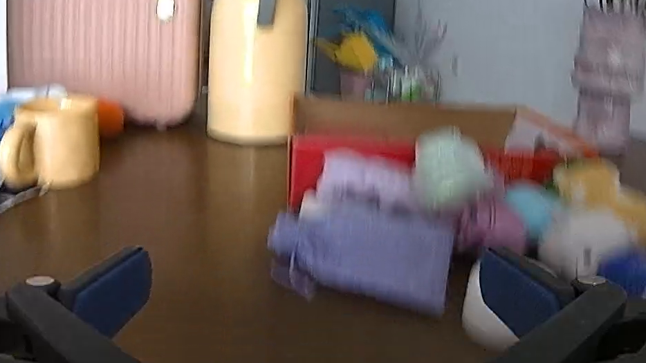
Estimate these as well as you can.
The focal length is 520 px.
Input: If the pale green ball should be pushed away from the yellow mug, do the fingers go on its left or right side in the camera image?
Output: left
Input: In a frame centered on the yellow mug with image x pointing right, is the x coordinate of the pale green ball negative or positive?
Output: positive
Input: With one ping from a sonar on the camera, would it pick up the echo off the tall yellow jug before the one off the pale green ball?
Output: no
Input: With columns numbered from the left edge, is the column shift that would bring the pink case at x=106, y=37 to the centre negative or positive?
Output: positive
